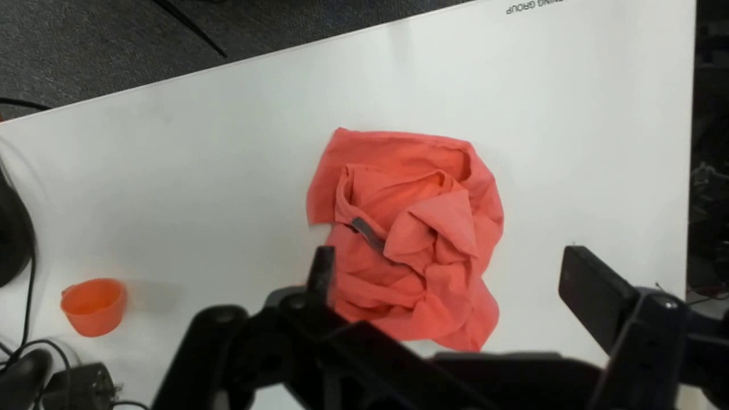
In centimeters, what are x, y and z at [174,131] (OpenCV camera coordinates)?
(-19.8, -7.7, 43.2)

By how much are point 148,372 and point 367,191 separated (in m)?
0.372

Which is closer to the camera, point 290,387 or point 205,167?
point 290,387

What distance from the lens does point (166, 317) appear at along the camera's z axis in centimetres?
50.5

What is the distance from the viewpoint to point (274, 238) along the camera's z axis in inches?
18.90

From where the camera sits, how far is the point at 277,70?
0.421m

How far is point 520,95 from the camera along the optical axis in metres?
0.445

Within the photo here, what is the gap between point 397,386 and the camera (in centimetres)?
7.9

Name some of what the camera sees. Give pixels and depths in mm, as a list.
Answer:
- flat white table (199,182): 452 mm

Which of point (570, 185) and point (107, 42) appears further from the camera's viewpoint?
point (107, 42)

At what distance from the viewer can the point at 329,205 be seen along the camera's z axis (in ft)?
1.493

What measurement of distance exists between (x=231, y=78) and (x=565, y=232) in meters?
0.416

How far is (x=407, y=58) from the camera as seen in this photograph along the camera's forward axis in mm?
425

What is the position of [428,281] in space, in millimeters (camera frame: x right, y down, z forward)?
(62, 75, 418)

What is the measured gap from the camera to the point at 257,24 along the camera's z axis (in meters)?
1.097

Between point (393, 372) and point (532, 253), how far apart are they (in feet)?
1.547

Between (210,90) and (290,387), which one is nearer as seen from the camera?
(290,387)

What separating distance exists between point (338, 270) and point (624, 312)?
0.345m
